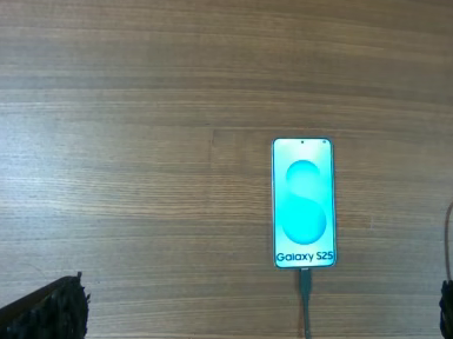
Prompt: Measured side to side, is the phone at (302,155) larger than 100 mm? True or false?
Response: false

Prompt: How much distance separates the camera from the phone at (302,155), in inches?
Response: 17

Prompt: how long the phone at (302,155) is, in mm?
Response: 144

